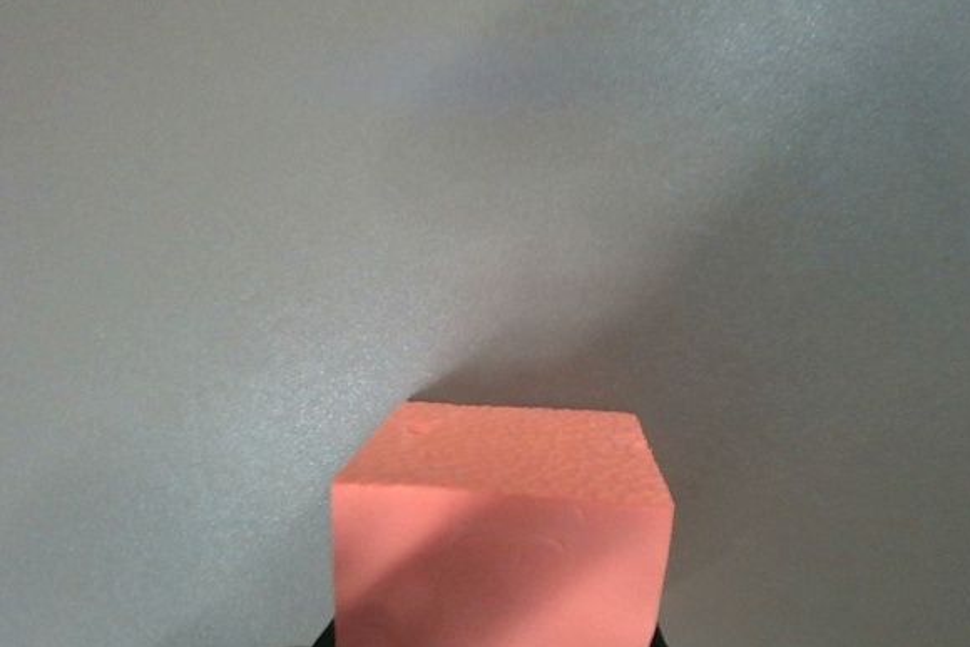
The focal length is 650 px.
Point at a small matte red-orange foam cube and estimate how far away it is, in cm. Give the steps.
Pixel: (504, 534)
Endpoints: (336, 594), (659, 594)
Span in the image = 659 − 336 = 323 px
Physical span ≈ 5.7 cm
Distance = focal length × physical span / span in the image = 650 × 5.7 / 323 = 11.5 cm
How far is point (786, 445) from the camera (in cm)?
17.3
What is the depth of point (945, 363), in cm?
16.9
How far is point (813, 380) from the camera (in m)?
0.170
